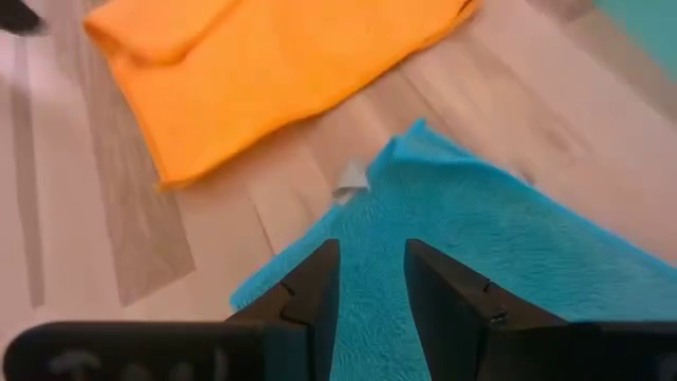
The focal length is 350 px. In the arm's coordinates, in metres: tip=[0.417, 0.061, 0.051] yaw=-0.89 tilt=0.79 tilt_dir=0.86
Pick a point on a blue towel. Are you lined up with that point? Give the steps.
Blue towel: at (445, 200)
Where the gripper would land, going straight down: (382, 283)
Error right in the picture ≈ 0.035 m
Error up in the picture ≈ 0.043 m
Picture right, in the arm's axes = (cos(yaw), sin(yaw)) = (cos(-0.89), sin(-0.89)) = (0.629, -0.777)
Picture up, in the arm's axes = (-sin(yaw), cos(yaw)) = (0.777, 0.629)
Move = error right × picture right + error up × picture up = 0.035 × (0.629, -0.777) + 0.043 × (0.777, 0.629) = (0.055, 0.000) m
Target = tip + move = (0.417, 0.061) + (0.055, 0.000) = (0.472, 0.061) m
Distance to move = √(0.055² + 0.000²) = 0.055 m
Lined up (within 0.02 m)? 0.055 ≥ 0.02, so no
